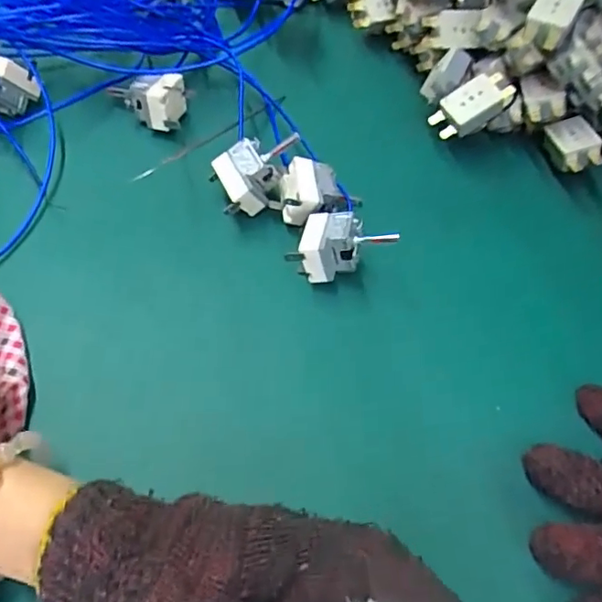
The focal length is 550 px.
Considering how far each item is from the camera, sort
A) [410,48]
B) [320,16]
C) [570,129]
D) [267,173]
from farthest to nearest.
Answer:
[320,16]
[410,48]
[570,129]
[267,173]

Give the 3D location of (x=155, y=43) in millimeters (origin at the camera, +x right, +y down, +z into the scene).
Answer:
(-108, -191, 410)

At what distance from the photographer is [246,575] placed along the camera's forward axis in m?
0.194

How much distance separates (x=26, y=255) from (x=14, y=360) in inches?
4.21

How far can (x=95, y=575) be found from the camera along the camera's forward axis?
0.202 metres

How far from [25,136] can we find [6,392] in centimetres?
19.0

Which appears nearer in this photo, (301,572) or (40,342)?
(301,572)

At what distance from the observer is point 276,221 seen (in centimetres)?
37.0

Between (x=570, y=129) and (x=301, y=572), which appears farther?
(x=570, y=129)

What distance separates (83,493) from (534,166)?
0.380 metres

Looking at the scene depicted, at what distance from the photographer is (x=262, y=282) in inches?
14.64

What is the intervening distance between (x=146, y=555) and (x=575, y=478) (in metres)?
0.218

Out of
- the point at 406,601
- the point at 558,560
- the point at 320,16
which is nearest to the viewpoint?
the point at 406,601

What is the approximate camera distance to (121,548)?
0.208 meters

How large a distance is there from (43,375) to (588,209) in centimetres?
40.9

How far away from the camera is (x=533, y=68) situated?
1.342 feet

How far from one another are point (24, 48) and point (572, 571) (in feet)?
1.558

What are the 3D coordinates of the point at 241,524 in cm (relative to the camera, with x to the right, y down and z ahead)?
(-2.2, 8.4, 20.8)

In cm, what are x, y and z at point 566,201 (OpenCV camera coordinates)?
(19.8, -7.4, 41.3)

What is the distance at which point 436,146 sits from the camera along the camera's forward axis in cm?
42.1

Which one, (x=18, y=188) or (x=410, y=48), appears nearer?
(x=18, y=188)

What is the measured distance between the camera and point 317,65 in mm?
496

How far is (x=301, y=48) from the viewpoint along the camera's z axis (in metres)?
0.507
